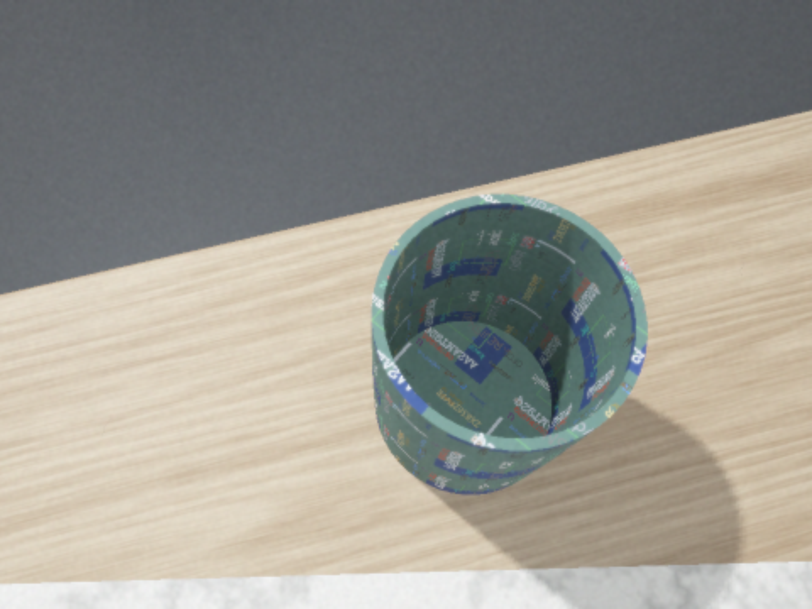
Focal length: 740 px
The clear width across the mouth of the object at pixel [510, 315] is 9.3 cm.
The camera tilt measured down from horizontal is 68 degrees.
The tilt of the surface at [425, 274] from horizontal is 89 degrees.
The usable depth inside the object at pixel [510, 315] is 12.5 cm.
